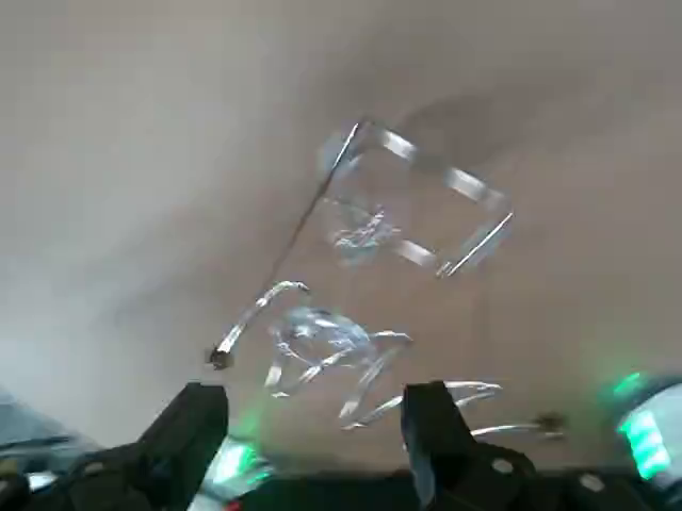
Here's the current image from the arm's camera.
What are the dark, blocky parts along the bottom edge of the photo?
They are parts of the gripper holding the camera.

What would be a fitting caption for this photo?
Shiny transparent shapes before a gripper

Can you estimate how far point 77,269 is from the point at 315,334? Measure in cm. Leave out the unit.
46

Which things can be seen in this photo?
Shiny see-through shapes, a pale brownish-grey surface, black gripper parts and green lights are in view.

